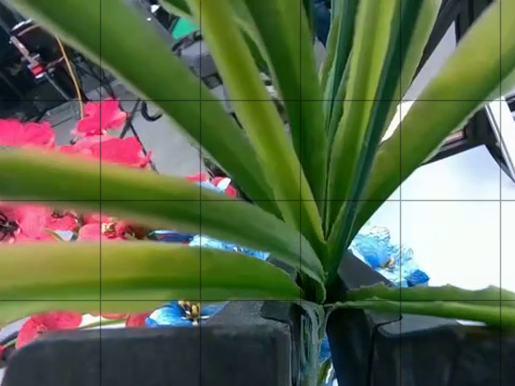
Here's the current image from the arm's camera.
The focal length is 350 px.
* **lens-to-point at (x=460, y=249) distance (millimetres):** 396
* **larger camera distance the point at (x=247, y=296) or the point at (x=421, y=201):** point at (x=421, y=201)
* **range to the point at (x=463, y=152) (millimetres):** 495
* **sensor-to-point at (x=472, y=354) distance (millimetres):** 34
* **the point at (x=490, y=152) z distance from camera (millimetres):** 474
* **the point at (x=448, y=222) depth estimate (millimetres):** 426
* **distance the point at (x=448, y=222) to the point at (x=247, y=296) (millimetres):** 434
